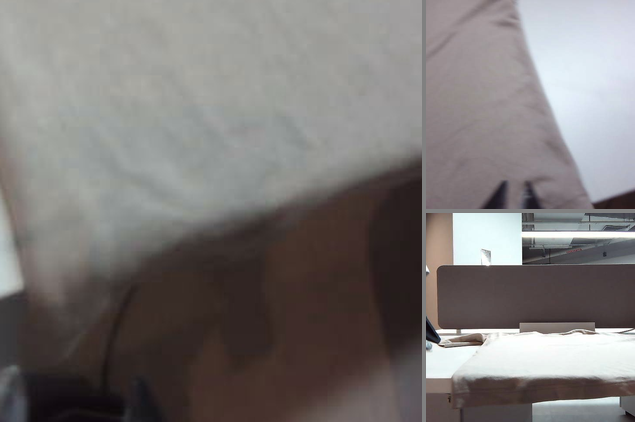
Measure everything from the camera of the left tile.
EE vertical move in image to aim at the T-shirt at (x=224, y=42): up
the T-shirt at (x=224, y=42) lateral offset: right 4.3 centimetres
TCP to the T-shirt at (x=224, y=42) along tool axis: 15.2 centimetres
